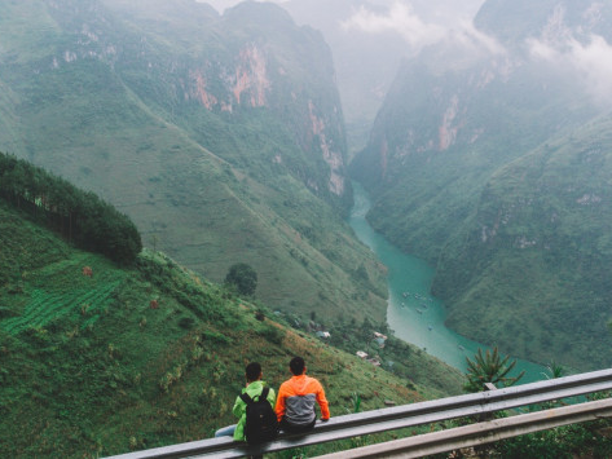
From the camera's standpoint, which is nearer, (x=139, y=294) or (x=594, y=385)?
(x=594, y=385)

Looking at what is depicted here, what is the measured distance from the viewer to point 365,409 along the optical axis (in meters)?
32.3

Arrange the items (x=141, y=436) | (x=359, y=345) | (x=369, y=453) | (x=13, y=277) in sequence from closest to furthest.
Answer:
(x=369, y=453), (x=141, y=436), (x=13, y=277), (x=359, y=345)

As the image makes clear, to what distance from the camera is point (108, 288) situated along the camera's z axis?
31.1 meters

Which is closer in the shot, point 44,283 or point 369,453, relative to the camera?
point 369,453

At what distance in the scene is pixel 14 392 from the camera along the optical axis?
2214cm

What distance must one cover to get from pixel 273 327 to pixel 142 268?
1135 centimetres

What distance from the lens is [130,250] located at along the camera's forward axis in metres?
34.1

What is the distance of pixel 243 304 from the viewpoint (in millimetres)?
47424

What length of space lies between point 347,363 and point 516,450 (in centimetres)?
3788

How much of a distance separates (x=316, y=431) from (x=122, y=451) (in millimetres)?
18987

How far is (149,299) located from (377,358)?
1552 inches

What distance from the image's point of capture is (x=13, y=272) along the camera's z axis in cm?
2798

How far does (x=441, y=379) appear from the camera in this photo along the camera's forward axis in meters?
71.0

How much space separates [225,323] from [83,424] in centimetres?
1321

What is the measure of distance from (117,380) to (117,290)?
741cm

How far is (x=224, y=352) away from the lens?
3186 cm

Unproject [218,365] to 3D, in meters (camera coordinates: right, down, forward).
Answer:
(-5.67, 8.87, 30.00)

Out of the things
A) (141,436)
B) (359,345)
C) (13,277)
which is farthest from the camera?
(359,345)

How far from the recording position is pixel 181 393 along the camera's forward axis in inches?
1059

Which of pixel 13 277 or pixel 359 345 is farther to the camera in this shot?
pixel 359 345

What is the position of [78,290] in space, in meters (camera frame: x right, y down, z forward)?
(-14.33, 3.86, 29.71)

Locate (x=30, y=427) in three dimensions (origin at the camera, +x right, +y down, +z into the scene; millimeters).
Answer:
(-12392, 8957, 21362)
